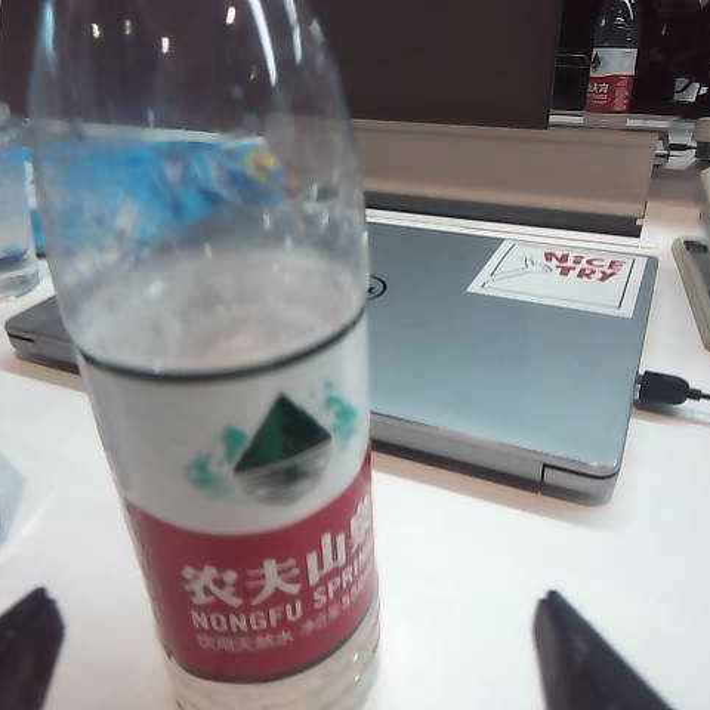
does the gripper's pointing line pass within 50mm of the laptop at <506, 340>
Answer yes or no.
no

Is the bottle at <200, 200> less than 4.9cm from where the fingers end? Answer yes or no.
no

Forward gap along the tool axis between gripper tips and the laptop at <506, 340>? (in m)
Looks like 0.229m.

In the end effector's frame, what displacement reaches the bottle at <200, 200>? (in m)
Move the gripper 0.019m left, 0.044m up and 0.048m forward.

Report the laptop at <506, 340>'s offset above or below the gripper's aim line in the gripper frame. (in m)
For the arm to point straight at the laptop at <506, 340>, its up/down shift in the tool frame is 0.089m down.

